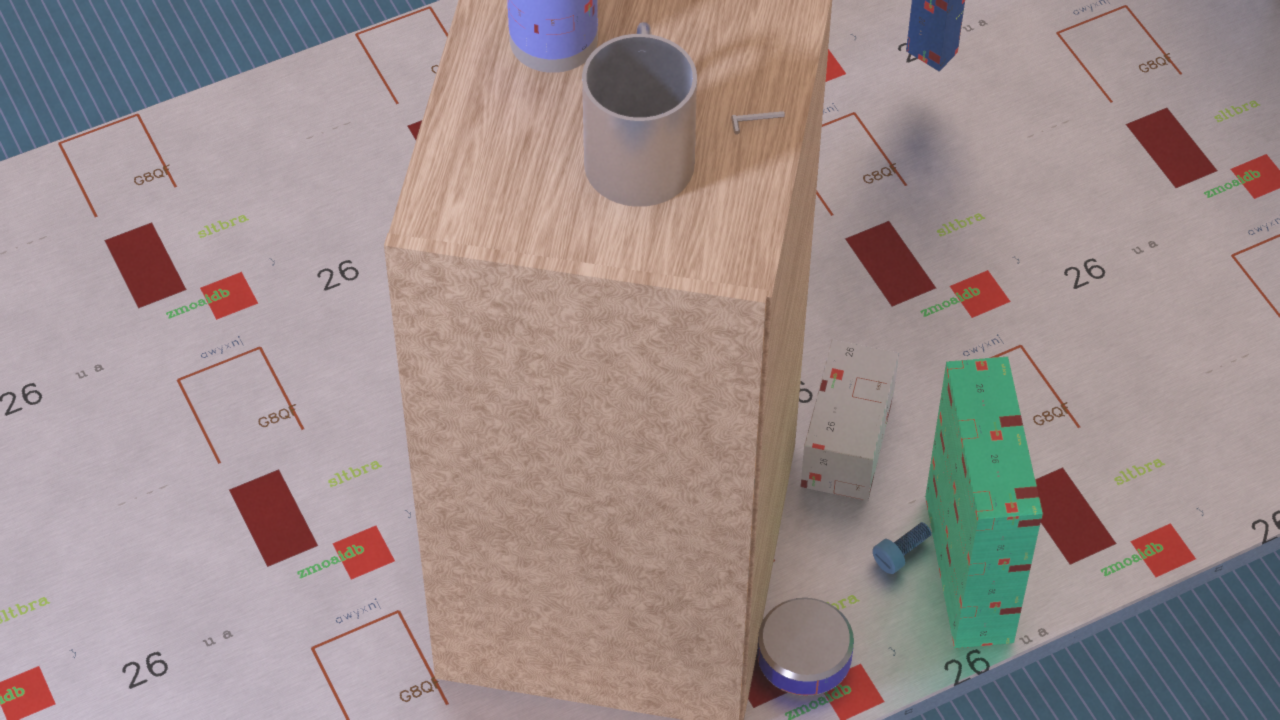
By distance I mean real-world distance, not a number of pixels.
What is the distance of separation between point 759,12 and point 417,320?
0.350 metres

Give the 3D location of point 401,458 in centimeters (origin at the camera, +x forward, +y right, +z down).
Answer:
(266.6, -22.4, 9.3)

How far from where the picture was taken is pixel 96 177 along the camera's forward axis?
2861mm

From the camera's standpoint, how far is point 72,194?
2.848m

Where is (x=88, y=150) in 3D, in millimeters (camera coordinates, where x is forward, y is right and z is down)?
(2881, -560, -213)

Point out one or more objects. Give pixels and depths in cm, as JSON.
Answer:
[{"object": "box", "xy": [849, 420], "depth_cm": 260.6}, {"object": "mug", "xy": [644, 144], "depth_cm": 197.8}]

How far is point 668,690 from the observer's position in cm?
246.8

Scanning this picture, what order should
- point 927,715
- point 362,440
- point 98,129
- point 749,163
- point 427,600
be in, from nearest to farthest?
1. point 749,163
2. point 427,600
3. point 362,440
4. point 98,129
5. point 927,715

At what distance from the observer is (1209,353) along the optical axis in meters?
2.737

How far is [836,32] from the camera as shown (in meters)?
2.975

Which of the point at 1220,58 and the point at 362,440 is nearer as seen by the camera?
the point at 362,440

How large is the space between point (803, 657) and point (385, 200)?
674mm

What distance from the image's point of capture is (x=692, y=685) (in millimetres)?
2453

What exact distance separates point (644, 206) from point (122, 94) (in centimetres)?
192.9

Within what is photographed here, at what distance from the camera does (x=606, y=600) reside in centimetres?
236.2

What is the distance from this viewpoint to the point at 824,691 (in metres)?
2.516

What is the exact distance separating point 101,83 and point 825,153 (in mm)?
1326

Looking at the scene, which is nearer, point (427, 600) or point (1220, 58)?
point (427, 600)
